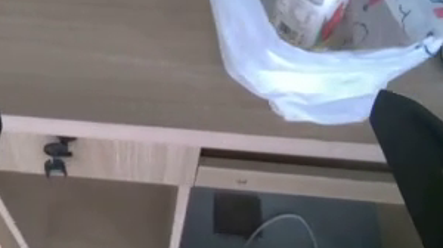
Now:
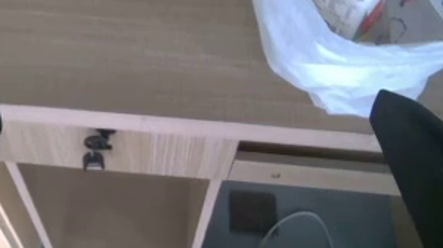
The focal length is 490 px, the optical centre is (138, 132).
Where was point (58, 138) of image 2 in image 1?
[20, 144]
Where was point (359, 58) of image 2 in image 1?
[310, 65]
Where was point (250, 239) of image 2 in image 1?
[234, 242]
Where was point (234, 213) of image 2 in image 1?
[217, 215]
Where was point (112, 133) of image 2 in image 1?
[73, 140]
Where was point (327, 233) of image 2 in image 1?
[311, 236]
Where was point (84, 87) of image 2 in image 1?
[42, 94]
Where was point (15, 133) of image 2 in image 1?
out of view
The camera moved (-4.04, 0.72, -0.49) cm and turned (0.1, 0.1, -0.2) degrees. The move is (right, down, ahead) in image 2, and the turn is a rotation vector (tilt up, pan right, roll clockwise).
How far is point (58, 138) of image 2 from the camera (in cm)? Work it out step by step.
In image 1: (20, 144)
Lens distortion: small
Corrected for the turn = (20, 144) rotated by (-0.1, -0.1, 0.2) degrees = (19, 144)
Disparity in x = 19 − 58 = -39 px
Pixels from centre = 19 − 138 = -119 px
Depth = (focal length × move right − pixels from centre × move ahead) ÷ disparity = (490 × (-4.04) − (-119) × (-0.49)) ÷ (-39) = (-1979.6 − 58.31) ÷ (-39) = -2037.91 ÷ (-39) = 52.3 cm
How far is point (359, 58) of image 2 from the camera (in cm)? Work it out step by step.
In image 1: (310, 65)
Lens distortion: small
Corrected for the turn = (310, 65) rotated by (-0.1, -0.1, 0.2) degrees = (309, 67)
Disparity in x = 309 − 359 = -50 px
Pixels from centre = 309 − 138 = 171 px
Depth = (focal length × move right − pixels from centre × move ahead) ÷ disparity = (490 × (-4.04) − 171 × (-0.49)) ÷ (-50) = (-1979.6 − (-83.79)) ÷ (-50) = -1895.81 ÷ (-50) = 37.9 cm
